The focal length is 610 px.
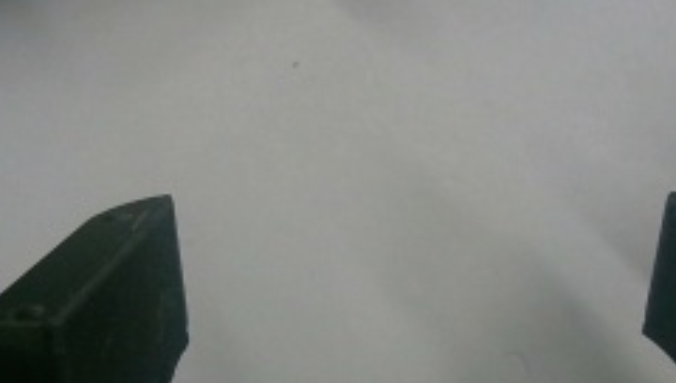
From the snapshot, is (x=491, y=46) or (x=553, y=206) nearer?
(x=553, y=206)

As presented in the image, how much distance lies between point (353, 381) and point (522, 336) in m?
0.040

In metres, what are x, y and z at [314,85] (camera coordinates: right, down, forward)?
(-0.007, -0.030, 0.182)

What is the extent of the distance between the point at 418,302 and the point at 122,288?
0.078m

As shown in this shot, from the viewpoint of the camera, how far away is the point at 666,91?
0.144 meters

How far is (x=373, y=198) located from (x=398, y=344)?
0.129ft

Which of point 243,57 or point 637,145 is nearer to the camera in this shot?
point 637,145

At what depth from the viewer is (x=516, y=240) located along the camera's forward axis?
0.141m

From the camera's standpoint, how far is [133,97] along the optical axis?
0.206m

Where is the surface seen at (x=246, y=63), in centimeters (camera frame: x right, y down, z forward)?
(-2.8, -3.9, 19.6)

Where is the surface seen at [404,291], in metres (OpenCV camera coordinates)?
(0.016, 0.024, 0.144)

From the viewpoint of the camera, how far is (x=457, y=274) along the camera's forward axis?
14.2cm

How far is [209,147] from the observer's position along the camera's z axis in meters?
0.185

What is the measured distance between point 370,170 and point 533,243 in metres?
0.047

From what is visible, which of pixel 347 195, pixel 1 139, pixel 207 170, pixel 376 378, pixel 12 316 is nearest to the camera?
pixel 12 316

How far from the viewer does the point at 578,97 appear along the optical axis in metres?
0.152

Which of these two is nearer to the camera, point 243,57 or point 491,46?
point 491,46

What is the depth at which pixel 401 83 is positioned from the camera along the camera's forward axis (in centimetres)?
17.2

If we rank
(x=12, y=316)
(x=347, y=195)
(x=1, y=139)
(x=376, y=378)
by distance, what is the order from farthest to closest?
(x=1, y=139) > (x=347, y=195) > (x=376, y=378) > (x=12, y=316)

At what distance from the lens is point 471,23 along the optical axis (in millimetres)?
173

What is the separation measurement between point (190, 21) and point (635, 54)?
14.0cm

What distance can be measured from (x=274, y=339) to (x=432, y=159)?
61 millimetres

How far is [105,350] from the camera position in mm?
76
